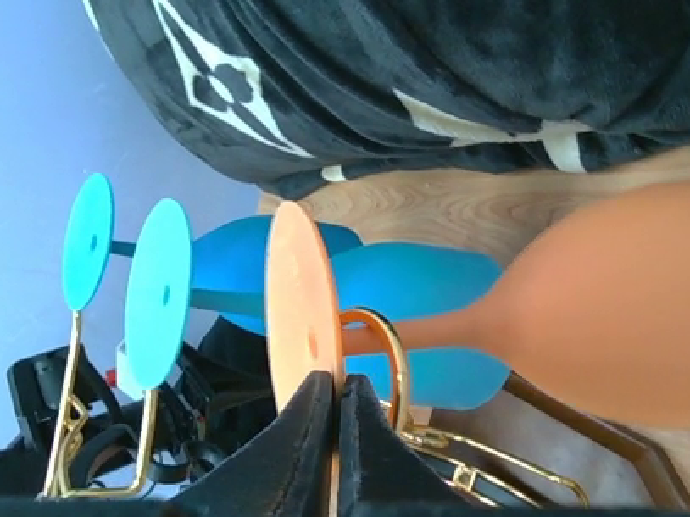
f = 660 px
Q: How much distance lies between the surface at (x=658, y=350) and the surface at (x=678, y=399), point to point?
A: ~1.7 centimeters
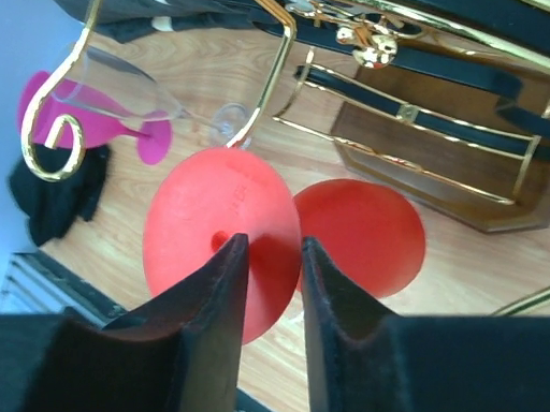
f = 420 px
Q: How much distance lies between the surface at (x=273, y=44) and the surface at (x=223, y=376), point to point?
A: ~46.2 centimeters
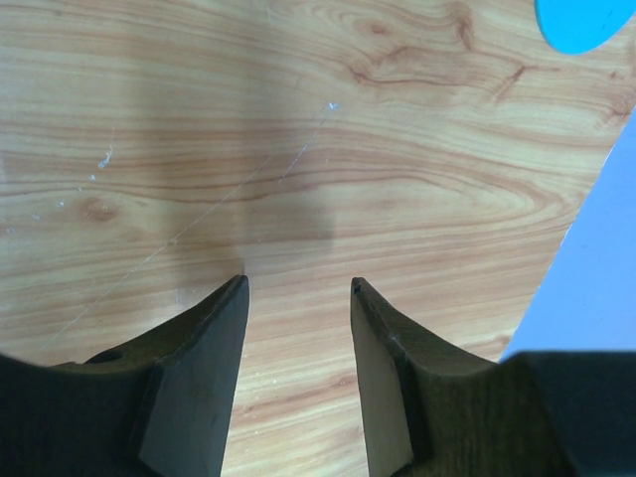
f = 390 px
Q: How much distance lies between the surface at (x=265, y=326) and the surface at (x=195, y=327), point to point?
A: ~8.3 centimeters
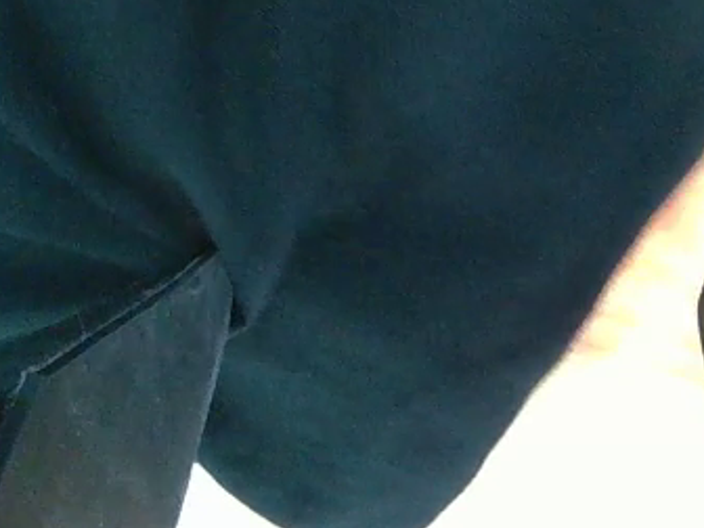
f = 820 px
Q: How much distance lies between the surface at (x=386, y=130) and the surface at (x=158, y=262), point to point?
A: ~5.3 centimeters
